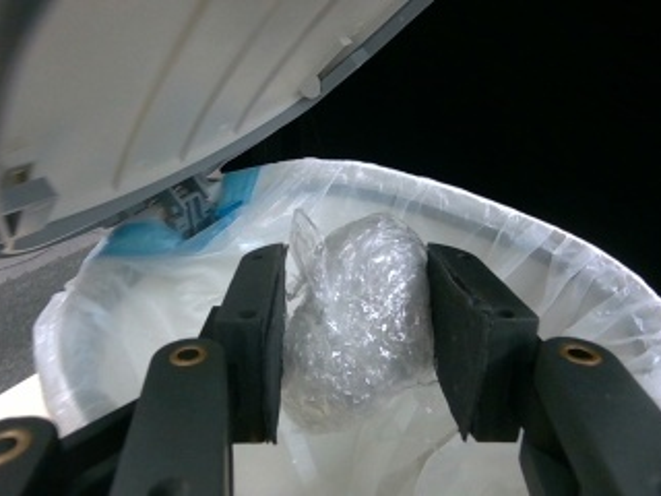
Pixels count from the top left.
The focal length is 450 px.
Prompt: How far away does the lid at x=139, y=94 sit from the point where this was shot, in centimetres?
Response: approximately 12.4 cm

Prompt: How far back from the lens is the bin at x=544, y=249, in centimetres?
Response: approximately 20.8 cm

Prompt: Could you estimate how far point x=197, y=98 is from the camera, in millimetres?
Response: approximately 152 mm

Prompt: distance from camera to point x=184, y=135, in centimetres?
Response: approximately 17.1 cm

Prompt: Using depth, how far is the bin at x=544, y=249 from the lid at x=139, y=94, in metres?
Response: approximately 0.179 m

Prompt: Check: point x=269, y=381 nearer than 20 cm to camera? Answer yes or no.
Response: yes

